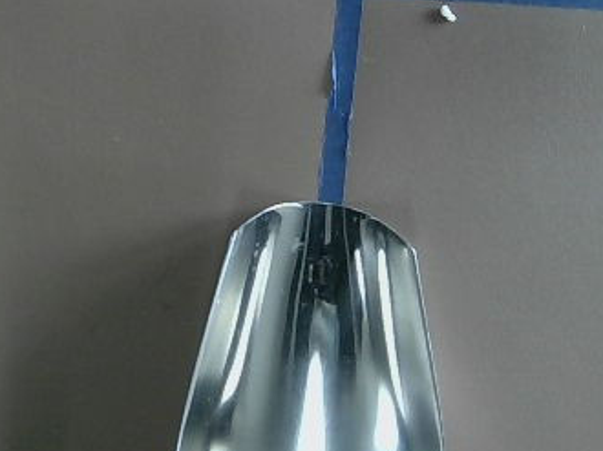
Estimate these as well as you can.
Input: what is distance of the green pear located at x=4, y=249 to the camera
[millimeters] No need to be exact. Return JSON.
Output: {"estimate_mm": null}
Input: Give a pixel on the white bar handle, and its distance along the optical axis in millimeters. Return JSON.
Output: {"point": null, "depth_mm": null}
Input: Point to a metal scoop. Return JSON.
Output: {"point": [311, 444]}
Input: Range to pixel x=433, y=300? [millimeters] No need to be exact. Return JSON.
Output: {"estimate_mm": 347}
